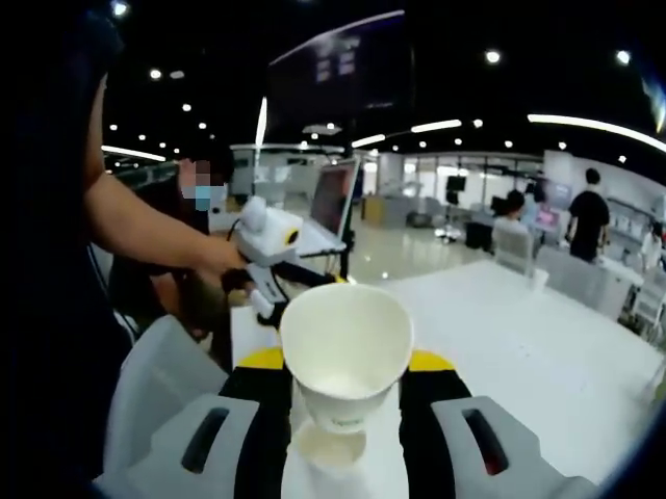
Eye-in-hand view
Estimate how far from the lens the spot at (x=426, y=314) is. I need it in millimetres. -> About 604mm.
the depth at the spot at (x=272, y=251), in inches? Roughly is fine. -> About 10in.
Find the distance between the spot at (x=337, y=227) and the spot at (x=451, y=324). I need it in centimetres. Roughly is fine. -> About 43cm.
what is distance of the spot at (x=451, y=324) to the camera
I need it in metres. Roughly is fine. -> About 0.55m.
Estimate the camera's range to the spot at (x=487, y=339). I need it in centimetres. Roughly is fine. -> About 47cm.
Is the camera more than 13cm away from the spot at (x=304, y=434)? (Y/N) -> Y.
